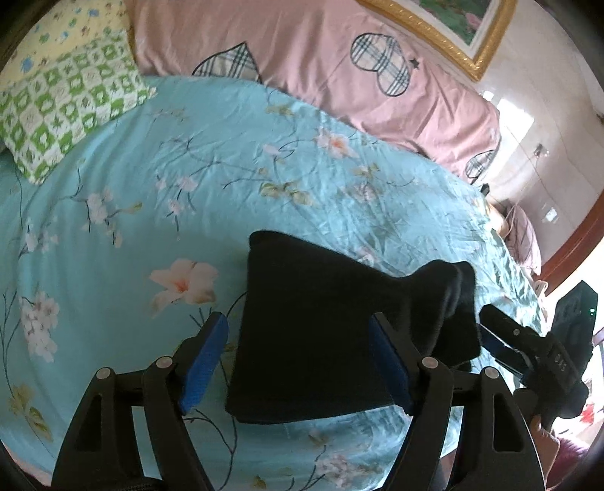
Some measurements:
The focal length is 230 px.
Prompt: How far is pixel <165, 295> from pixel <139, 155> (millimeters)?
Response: 226

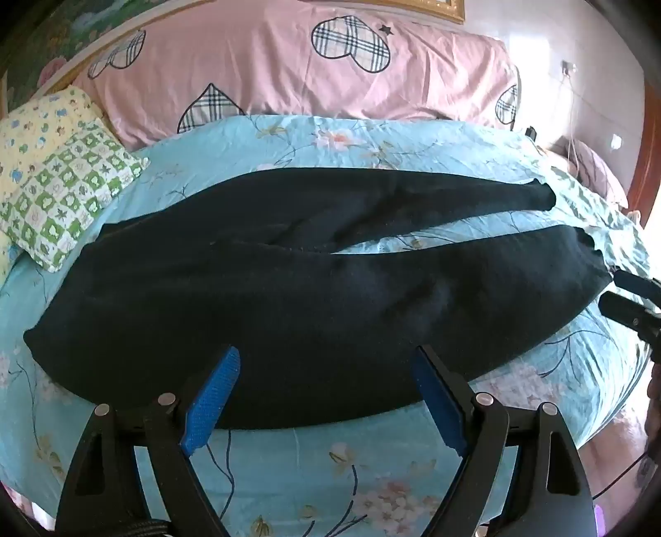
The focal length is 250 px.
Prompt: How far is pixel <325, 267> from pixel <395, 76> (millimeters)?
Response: 608

